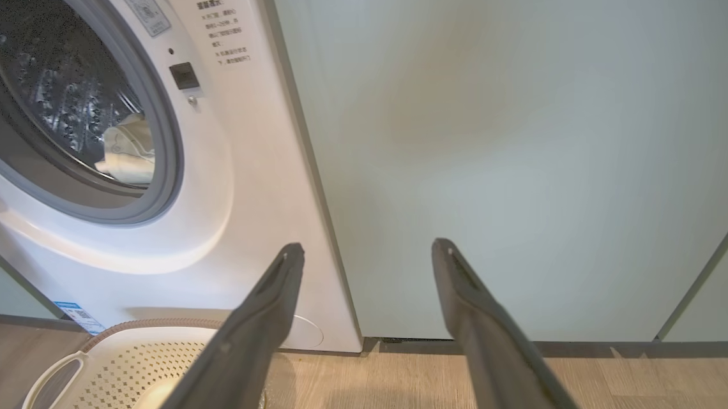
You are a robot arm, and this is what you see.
depth to the surface at <366, 242> (centimeters) ... 36
the pale green cabinet at <536, 140> depth (from camera) (centimeters) ... 27
sensor-to-surface at <650, 157> distance (centimeters) ... 26
how much farther the surface at <74, 140> is than the surface at <460, 193> (centimeters) ... 19
measured distance the surface at <460, 193> to the pale green cabinet at <536, 140> (centimeters) ... 8
estimated depth of the surface at <366, 147> (centimeters) ... 29
the surface at <407, 55> or the surface at <385, 263> nearer camera ... surface at <407, 55>
the surface at <650, 157> / the surface at <407, 55> distance (centimeters) ... 23
